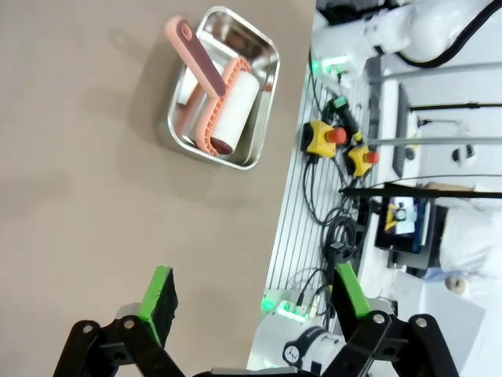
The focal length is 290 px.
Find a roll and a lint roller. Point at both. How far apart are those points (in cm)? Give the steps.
Roll: at (234, 114), depth ≈ 32.9 cm
Lint roller: at (180, 34), depth ≈ 22.5 cm
Difference across the image ≈ 6.5 cm
Depth difference = 32.9 - 22.5 = 10.4 cm
Total distance = sqrt(difference across the image^2 + depth difference^2) = sqrt(6.5^2 + 10.4^2) = 12.3 cm
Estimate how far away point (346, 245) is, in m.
0.860
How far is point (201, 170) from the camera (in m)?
0.356
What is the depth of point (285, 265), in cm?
69.9
